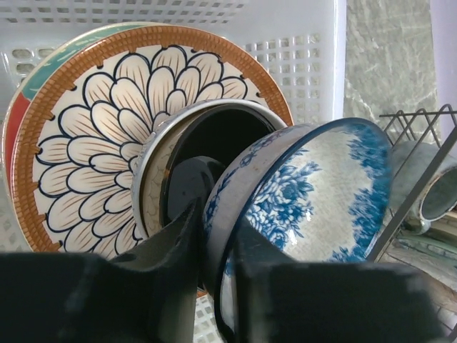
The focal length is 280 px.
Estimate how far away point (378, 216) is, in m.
0.172
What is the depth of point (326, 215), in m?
0.177
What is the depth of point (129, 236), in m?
0.220
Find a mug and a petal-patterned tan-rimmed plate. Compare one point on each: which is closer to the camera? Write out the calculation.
Mug: pixel (437, 199), depth ≈ 36.3 cm
Petal-patterned tan-rimmed plate: pixel (88, 123), depth ≈ 18.2 cm
Compare the depths: 18.2 < 36.3
Answer: petal-patterned tan-rimmed plate
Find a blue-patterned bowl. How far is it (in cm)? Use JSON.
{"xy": [310, 185], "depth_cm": 17.1}
